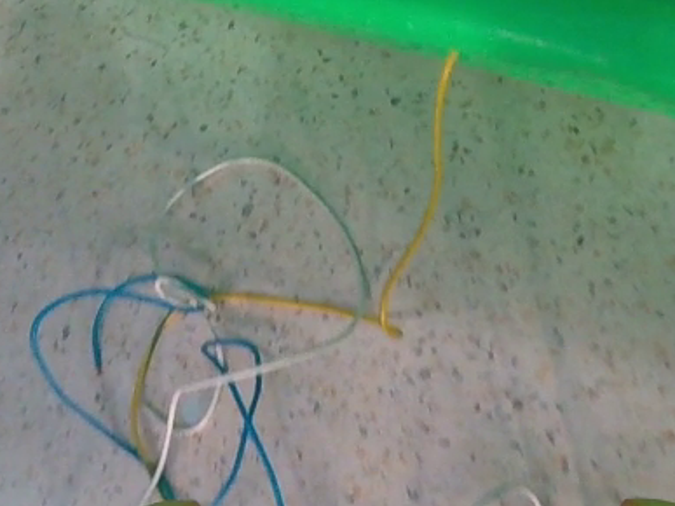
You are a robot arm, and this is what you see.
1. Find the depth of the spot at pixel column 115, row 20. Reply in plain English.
From where the picture was taken, the spot at pixel column 115, row 20 is about 28.6 centimetres away.
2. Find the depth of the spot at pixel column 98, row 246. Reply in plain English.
From where the picture was taken, the spot at pixel column 98, row 246 is about 26.4 centimetres away.
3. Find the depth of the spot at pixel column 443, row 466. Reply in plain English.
From where the picture was taken, the spot at pixel column 443, row 466 is about 19.4 centimetres away.
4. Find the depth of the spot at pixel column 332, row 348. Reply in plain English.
From where the picture was taken, the spot at pixel column 332, row 348 is about 21.6 centimetres away.
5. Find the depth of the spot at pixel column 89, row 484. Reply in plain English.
From where the picture was taken, the spot at pixel column 89, row 484 is about 24.2 centimetres away.
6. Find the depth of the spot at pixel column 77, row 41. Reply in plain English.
From where the picture was taken, the spot at pixel column 77, row 41 is about 29.3 centimetres away.
